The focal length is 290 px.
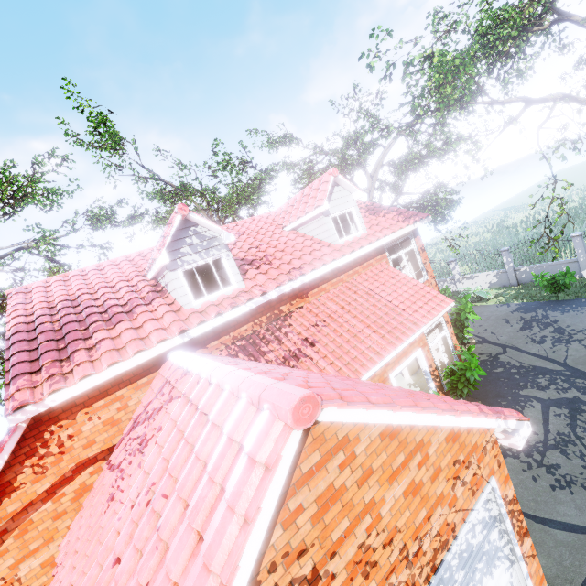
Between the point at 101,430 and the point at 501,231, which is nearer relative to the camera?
the point at 101,430

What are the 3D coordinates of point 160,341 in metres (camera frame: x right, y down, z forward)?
(-3.32, 1.23, 7.36)

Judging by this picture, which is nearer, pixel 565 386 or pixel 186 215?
pixel 186 215

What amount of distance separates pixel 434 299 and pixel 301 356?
567 cm

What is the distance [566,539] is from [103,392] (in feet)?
33.6

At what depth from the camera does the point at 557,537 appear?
19.1ft

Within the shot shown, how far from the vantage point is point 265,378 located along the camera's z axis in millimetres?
3225

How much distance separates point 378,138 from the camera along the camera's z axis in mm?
11055

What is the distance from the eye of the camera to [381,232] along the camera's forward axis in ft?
40.2

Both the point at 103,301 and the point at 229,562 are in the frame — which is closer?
the point at 229,562

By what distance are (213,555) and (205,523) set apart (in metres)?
0.44

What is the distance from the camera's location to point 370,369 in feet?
27.1

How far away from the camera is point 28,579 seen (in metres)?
5.99

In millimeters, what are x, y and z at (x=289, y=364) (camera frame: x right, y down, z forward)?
(-91, 2035, 8297)

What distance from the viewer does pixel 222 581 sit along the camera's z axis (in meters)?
2.07

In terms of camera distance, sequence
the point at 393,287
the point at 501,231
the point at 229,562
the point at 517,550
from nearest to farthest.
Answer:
1. the point at 229,562
2. the point at 517,550
3. the point at 393,287
4. the point at 501,231

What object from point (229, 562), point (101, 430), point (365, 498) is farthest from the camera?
point (101, 430)

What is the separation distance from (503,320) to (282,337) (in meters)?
12.6

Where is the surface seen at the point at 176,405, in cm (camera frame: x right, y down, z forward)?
(-201, 193, 505)

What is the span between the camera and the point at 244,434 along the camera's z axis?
2871 mm

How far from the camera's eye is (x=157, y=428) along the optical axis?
195 inches

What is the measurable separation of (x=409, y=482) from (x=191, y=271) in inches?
288

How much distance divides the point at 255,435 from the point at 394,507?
206 centimetres
